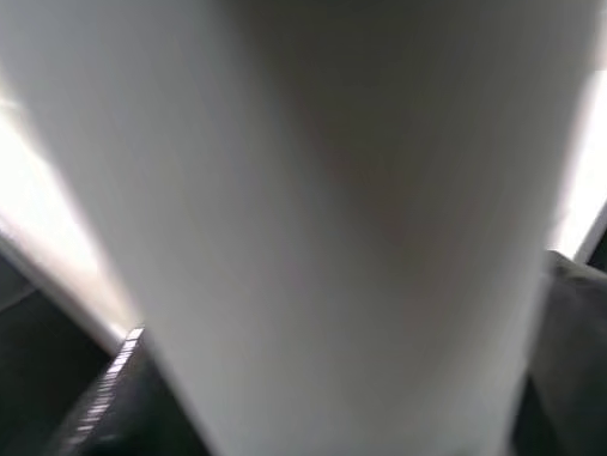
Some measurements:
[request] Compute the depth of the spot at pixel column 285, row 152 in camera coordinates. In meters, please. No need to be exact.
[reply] It's about 0.05 meters away.
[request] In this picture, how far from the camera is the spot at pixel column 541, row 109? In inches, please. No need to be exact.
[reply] The depth is 2 inches.
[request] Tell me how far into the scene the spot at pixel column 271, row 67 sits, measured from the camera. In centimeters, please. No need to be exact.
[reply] Roughly 5 centimeters from the viewpoint.
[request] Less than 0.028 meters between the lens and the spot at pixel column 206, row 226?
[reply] nope
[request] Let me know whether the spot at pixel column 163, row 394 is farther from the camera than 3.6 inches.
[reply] nope
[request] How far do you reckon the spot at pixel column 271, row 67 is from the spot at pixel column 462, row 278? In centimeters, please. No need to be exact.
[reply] About 3 centimeters, straight-line.
